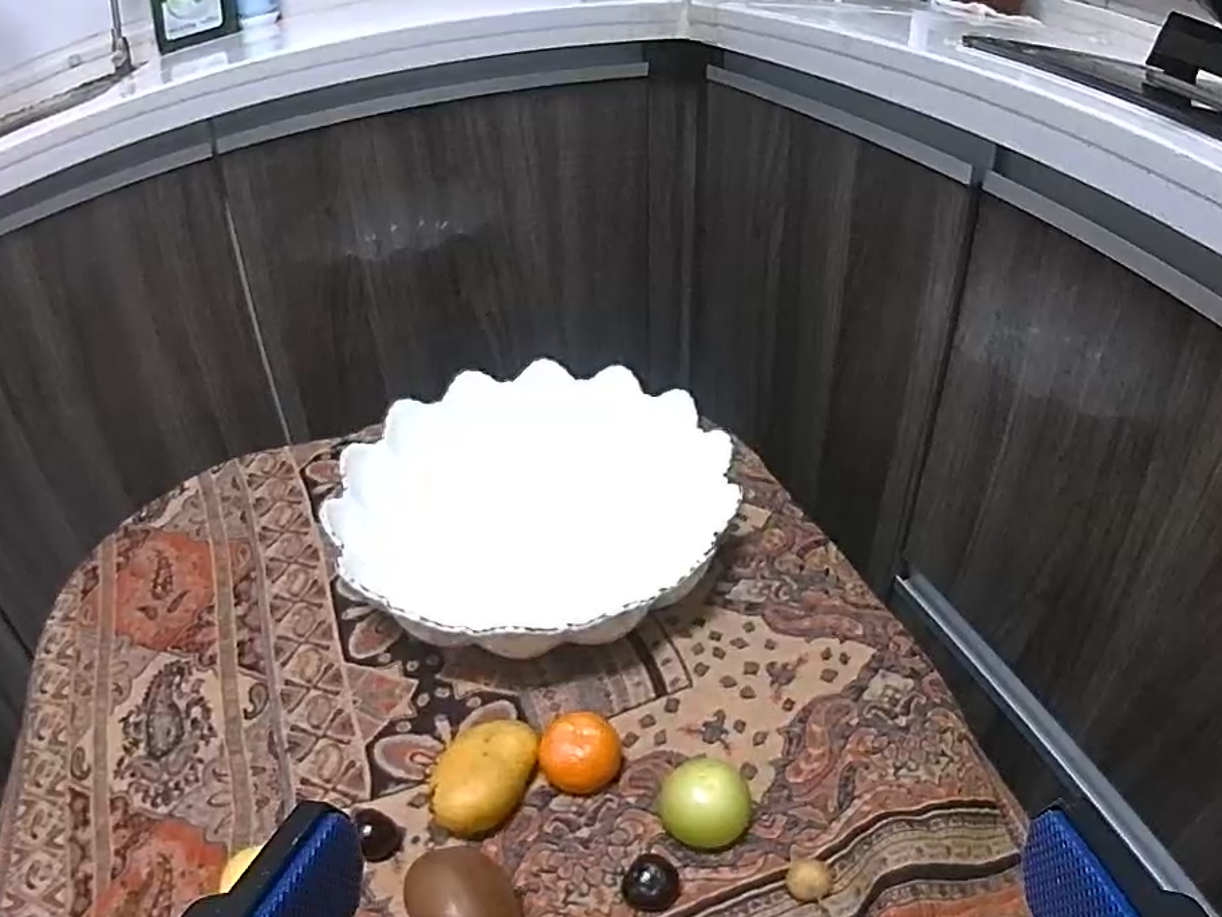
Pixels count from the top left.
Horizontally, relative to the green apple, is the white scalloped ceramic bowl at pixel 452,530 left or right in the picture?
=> left
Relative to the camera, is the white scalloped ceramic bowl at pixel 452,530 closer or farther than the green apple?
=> farther
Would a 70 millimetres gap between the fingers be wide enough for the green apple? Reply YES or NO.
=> YES.
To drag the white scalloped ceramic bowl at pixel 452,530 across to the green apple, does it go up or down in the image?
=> down
